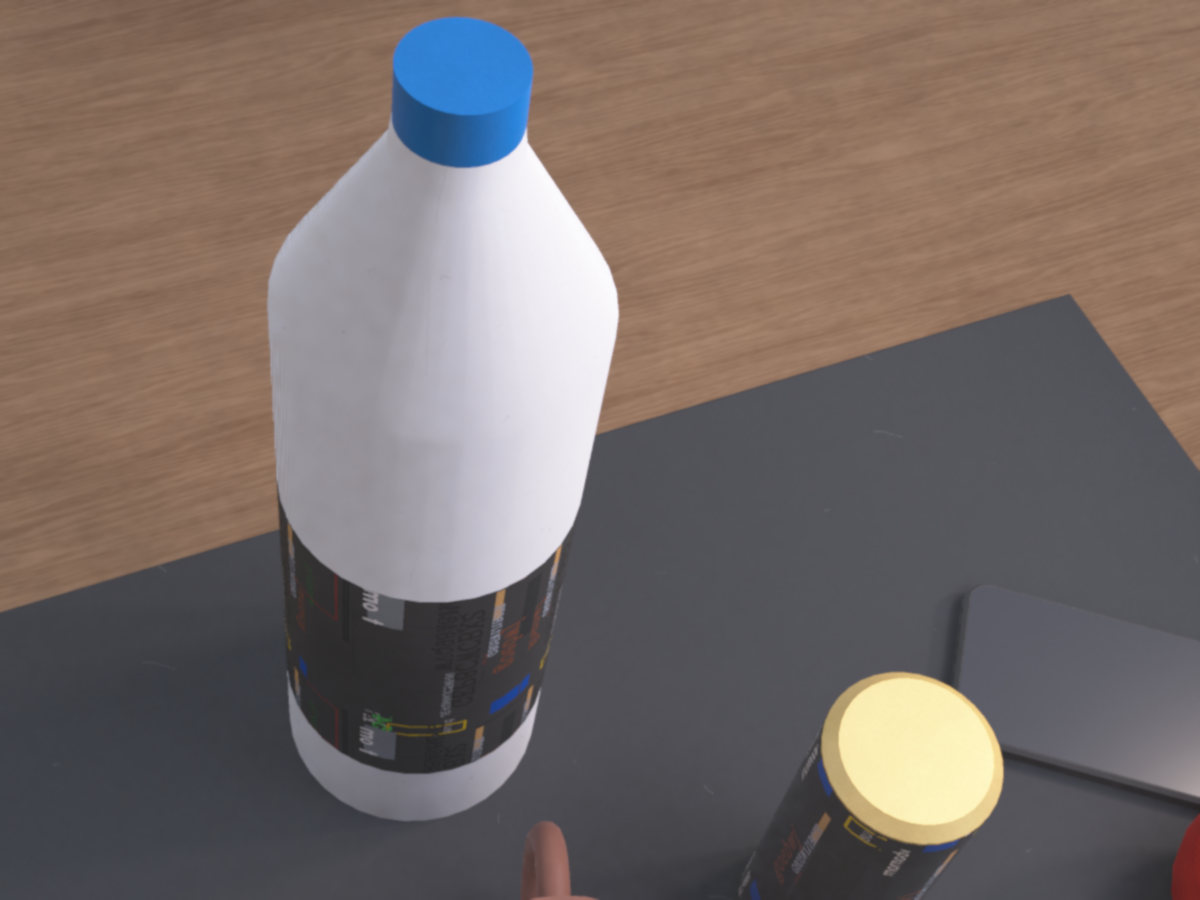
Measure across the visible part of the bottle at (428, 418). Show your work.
Real span ≈ 8.4 cm
Edge pixels: (274, 427), (599, 410)
Span in pixels = √((599 − 274)² + (427 − 410)²) = 325 px
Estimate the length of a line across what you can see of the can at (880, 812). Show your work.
Real span ≈ 5.1 cm
Edge pixels: (799, 769), (958, 853)
Span in pixels = √((958 − 799)² + (853 − 769)²) = 180 px
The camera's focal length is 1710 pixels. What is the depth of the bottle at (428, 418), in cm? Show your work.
Distance from the camera = focal length × real span / span in pixels = 1710 × 8.4 / 325 = 44.2 cm
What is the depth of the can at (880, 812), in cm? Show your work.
Distance from the camera = focal length × real span / span in pixels = 1710 × 5.1 / 180 = 48.5 cm
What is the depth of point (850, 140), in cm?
211.3
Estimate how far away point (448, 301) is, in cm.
38.9
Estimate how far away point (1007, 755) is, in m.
0.635
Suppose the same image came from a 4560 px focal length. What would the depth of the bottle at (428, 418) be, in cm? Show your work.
Distance from the camera = focal length × real span / span in pixels = 4560 × 8.4 / 325 = 117.9 cm
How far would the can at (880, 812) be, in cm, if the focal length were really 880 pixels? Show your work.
Distance from the camera = focal length × real span / span in pixels = 880 × 5.1 / 180 = 24.9 cm
